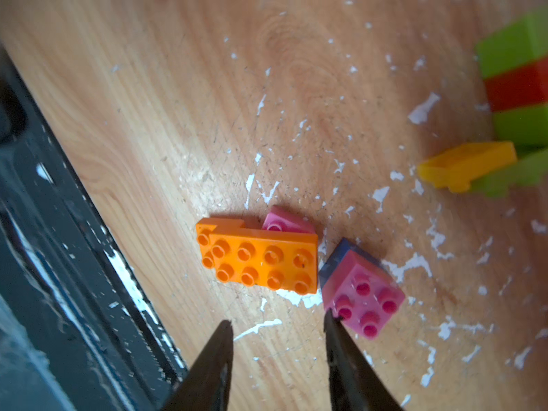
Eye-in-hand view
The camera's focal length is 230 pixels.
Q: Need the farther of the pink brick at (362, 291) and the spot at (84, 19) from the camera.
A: The spot at (84, 19)
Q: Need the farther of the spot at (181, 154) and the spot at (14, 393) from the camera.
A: The spot at (14, 393)
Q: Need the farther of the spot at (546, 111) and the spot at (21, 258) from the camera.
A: The spot at (21, 258)
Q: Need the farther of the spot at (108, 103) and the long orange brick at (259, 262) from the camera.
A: The spot at (108, 103)
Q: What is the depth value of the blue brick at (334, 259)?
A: About 0.149 m
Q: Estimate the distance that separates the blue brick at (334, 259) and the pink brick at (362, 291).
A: About 0.033 m
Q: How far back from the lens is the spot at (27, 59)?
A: About 0.157 m
